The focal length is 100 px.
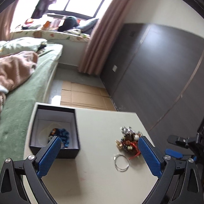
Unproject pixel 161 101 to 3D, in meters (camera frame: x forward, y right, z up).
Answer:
(0.662, 0.475, 0.009)

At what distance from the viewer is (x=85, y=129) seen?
0.919ft

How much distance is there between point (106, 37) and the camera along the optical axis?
130.1 centimetres

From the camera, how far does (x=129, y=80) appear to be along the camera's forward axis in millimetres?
1067

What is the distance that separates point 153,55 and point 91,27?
4.348ft

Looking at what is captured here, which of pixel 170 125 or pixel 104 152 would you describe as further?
pixel 170 125

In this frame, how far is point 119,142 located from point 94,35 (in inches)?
58.82

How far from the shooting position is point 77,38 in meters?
1.309

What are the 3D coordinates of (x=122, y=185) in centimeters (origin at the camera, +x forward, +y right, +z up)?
(17.2, 5.4, -20.9)

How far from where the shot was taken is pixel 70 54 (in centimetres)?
147.0

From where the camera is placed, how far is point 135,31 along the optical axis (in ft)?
3.265

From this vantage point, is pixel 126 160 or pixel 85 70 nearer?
pixel 126 160

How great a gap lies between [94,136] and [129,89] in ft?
2.877

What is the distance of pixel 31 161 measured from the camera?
5.1cm

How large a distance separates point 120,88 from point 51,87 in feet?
2.806

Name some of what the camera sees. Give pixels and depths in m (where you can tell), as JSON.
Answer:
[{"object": "box", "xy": [54, 116], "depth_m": 0.239}, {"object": "table", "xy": [95, 180], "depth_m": 0.167}, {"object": "blue bracelet", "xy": [64, 136]}, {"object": "ring", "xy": [121, 162]}]

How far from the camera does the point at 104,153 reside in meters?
0.239

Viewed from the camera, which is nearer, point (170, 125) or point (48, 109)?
point (48, 109)
